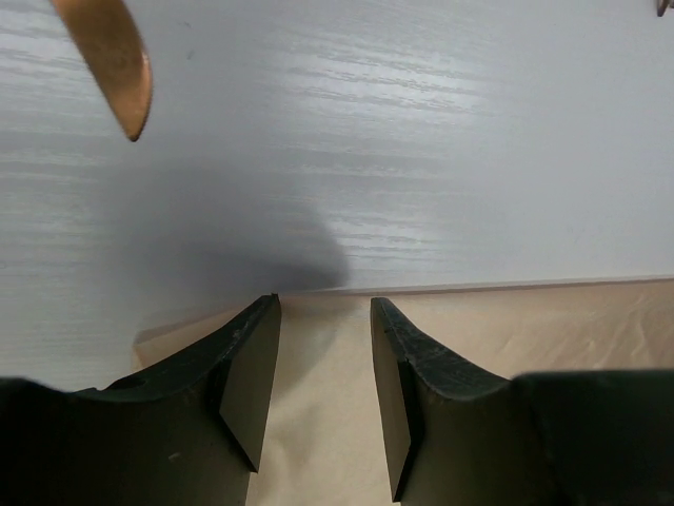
The distance from the camera to the spot at pixel 554,97 comes out to 6.2 in.
The depth of the spot at pixel 376,487 is 8.3 in.
Measured from the camera, the spot at pixel 182,150 is 4.7 in away.
As for the spot at pixel 186,99 and the spot at pixel 308,470, the farther away is the spot at pixel 308,470.
